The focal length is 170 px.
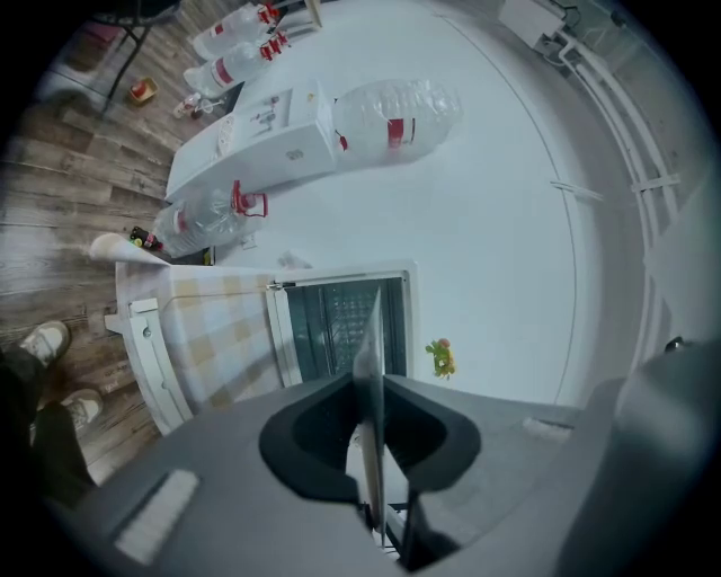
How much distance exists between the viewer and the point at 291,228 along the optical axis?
2.256ft

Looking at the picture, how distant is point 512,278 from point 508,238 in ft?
0.615

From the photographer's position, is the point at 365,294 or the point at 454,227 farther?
the point at 454,227

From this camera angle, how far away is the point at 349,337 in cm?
53.4

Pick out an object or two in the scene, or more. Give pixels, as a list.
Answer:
- thin plate (368, 371)
- wire rack (343, 320)

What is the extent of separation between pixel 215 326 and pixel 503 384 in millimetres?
1132

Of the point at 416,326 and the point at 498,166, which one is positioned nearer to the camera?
the point at 416,326

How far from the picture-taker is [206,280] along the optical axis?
0.160 meters

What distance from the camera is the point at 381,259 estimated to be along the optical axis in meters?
0.670

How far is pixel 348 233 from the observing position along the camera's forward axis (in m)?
0.672

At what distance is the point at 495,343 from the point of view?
65.4 centimetres

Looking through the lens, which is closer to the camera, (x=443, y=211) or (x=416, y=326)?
(x=416, y=326)

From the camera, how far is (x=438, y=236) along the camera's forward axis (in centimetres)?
64.5

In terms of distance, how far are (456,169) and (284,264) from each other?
887mm

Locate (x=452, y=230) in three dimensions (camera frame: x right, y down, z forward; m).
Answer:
(0.379, -0.252, 0.638)

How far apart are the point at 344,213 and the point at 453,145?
63.1cm

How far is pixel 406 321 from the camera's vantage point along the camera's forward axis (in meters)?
0.269

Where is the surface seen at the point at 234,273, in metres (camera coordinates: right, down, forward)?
(-0.181, -0.025, 0.209)
